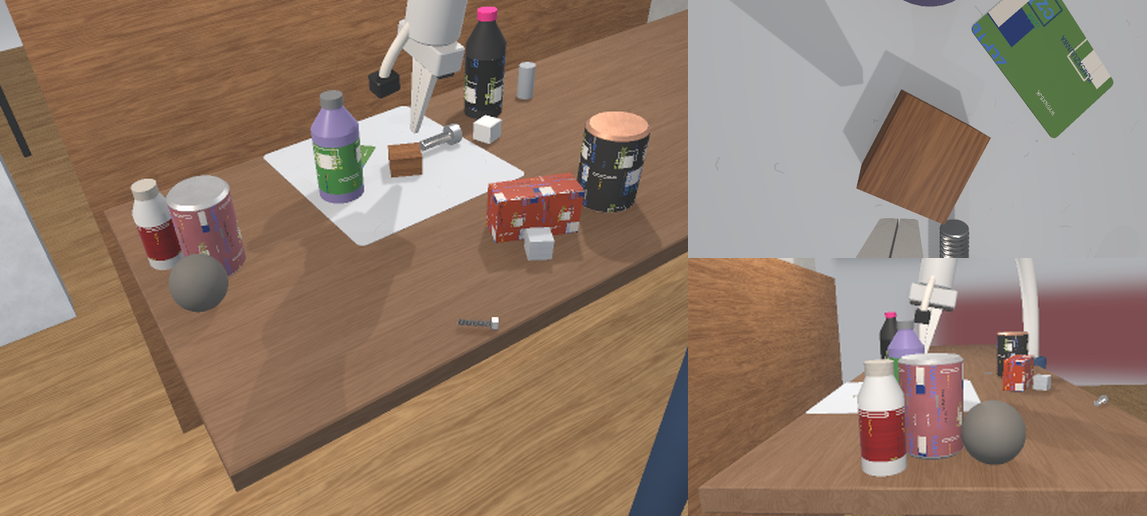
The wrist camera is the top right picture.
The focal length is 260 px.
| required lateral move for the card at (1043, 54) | Right. |
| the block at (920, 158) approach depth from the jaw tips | 3.7 cm. |
